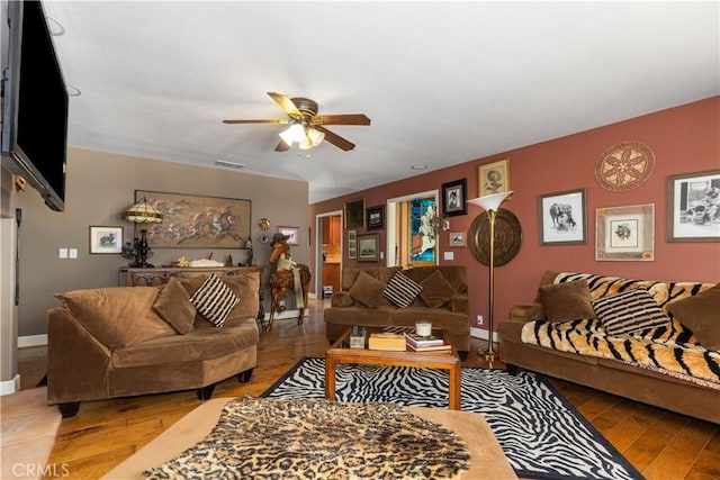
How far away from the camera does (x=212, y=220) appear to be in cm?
512

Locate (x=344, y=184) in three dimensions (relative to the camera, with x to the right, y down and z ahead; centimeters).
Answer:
(-28, -102, 638)

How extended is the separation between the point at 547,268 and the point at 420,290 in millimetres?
1446

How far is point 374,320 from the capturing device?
3816 millimetres

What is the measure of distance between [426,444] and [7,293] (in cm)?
330

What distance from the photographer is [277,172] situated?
546 centimetres

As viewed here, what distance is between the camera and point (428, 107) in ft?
9.95

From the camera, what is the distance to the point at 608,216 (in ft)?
11.2

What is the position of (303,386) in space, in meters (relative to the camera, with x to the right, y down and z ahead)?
(-0.46, 1.18, 2.79)

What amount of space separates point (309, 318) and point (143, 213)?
9.53 ft

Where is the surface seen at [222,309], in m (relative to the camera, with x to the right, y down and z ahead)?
(-1.21, 0.61, 3.04)

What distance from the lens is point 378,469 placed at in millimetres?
1021

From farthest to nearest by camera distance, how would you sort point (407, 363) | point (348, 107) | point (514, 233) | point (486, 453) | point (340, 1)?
1. point (514, 233)
2. point (348, 107)
3. point (407, 363)
4. point (340, 1)
5. point (486, 453)

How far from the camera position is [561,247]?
12.4ft

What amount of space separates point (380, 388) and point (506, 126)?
9.09ft

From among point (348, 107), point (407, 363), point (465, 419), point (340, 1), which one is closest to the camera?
point (465, 419)

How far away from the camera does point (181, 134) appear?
3.74 metres

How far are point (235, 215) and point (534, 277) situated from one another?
13.9ft

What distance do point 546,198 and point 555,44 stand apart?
2147 millimetres

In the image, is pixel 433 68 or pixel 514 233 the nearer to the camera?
pixel 433 68

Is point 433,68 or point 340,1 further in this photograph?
point 433,68

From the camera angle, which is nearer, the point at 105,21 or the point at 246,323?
the point at 105,21

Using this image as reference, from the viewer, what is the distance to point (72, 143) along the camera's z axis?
4.07 m
